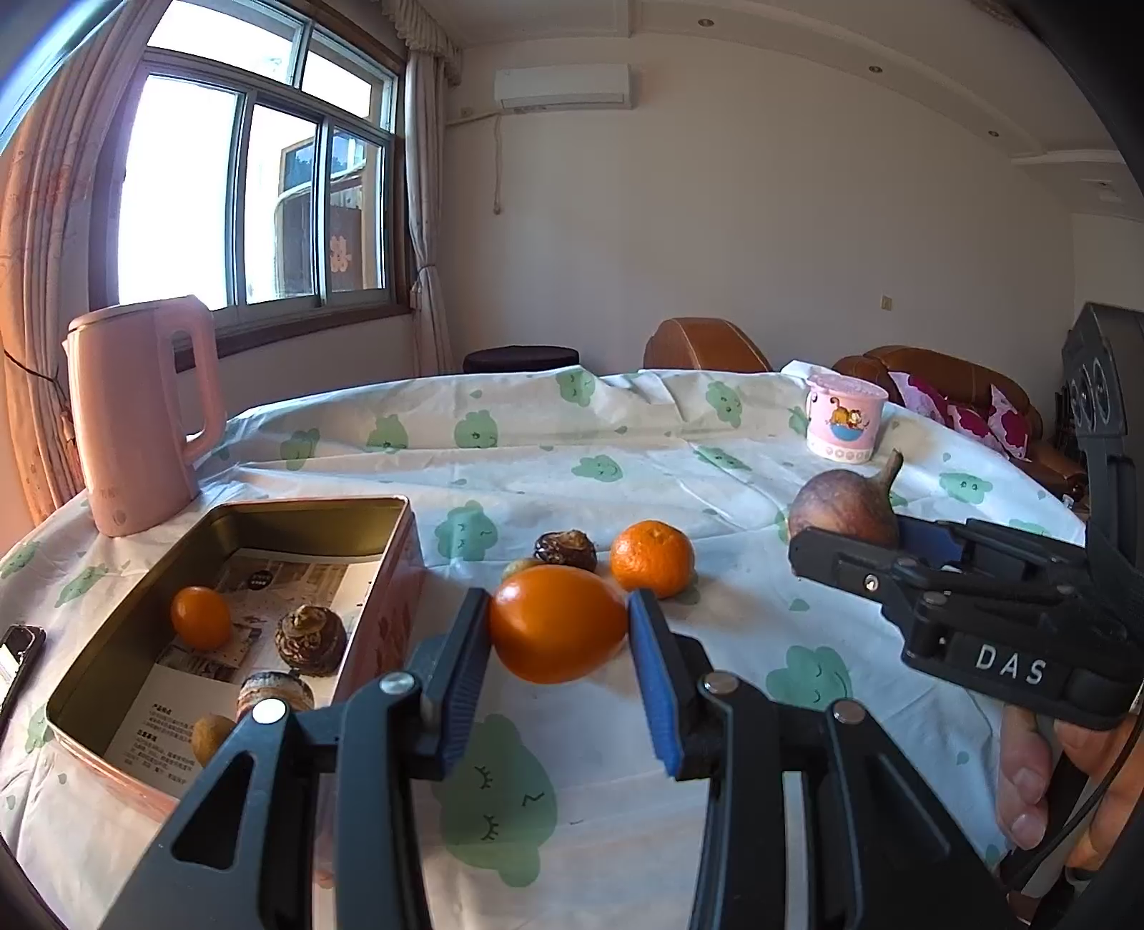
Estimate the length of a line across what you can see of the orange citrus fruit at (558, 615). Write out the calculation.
Real span ≈ 3.2 cm
Edges: (558, 565), (558, 684)
Span in the image = 684 - 565 = 119 px
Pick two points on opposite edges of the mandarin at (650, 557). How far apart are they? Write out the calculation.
Real span ≈ 4.6 cm
Edges: (610, 547), (694, 568)
Span in the image = √((694 - 610)² + (568 - 547)²) = 87 px
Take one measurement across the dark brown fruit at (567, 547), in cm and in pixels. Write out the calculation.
Real span ≈ 3.5 cm
Edges: (535, 541), (596, 553)
Span in the image = √((596 - 535)² + (553 - 541)²) = 62 px
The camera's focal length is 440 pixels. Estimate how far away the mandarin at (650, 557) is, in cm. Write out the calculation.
Distance = focal length · real span / span in the image = 440 · 4.6 / 87 = 23.3 cm
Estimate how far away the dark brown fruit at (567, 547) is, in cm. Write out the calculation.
Distance = focal length · real span / span in the image = 440 · 3.5 / 62 = 24.8 cm
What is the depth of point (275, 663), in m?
0.171
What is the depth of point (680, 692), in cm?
7.3
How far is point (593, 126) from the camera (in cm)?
188.6
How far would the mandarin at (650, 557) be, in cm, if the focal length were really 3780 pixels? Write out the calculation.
Distance = focal length · real span / span in the image = 3780 · 4.6 / 87 = 199.9 cm
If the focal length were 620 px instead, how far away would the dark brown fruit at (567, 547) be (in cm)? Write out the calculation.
Distance = focal length · real span / span in the image = 620 · 3.5 / 62 = 35.0 cm
